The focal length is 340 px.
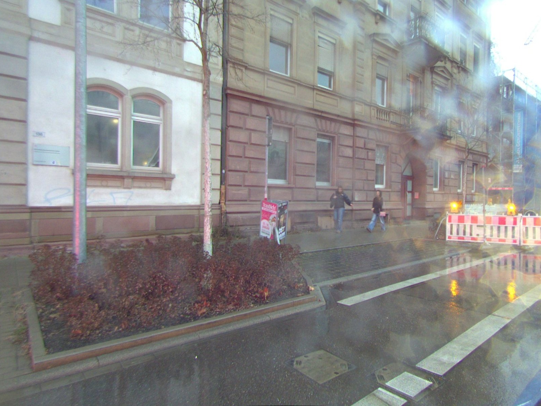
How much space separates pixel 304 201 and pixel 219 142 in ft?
12.7

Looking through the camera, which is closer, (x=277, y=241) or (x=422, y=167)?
(x=277, y=241)

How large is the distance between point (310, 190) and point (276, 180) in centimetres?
150

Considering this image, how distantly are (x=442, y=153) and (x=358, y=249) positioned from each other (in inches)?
479

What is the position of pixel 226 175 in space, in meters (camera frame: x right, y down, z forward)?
(-1.32, -0.81, 10.18)

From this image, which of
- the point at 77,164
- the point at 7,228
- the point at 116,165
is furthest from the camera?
the point at 116,165

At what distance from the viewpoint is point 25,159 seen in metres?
7.27

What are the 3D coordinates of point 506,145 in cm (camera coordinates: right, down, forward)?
(1774, -411, 2445)

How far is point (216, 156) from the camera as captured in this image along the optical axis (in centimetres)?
993

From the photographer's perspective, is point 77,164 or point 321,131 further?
point 321,131

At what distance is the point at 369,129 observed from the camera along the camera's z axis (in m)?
14.2

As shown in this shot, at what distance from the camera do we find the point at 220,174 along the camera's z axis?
1005 centimetres

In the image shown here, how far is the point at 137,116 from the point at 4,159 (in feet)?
9.67

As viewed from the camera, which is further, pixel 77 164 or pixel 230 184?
pixel 230 184

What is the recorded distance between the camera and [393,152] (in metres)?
15.4

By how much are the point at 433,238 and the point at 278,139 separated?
634 cm

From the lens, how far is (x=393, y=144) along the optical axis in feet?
50.5

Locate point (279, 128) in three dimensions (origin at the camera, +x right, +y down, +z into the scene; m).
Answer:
(0.30, -2.45, 11.52)

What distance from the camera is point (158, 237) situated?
29.4ft

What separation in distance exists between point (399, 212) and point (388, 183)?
4.78 ft

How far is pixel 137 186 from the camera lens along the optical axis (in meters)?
8.71

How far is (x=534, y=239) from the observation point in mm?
10242

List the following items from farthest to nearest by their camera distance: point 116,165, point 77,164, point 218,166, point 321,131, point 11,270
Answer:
point 321,131, point 218,166, point 116,165, point 77,164, point 11,270
